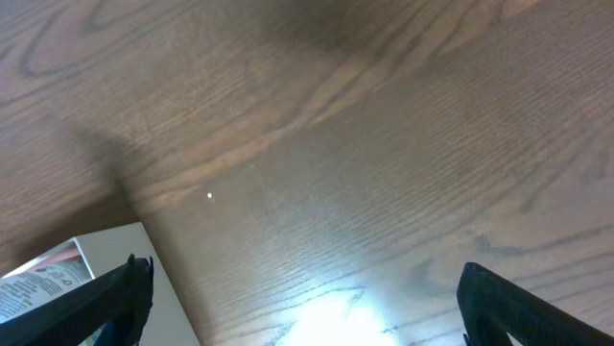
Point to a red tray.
This photo doesn't show any red tray.
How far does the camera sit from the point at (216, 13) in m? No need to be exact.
about 0.36 m
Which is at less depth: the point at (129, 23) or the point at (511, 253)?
the point at (511, 253)
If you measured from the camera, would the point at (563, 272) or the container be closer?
the point at (563, 272)
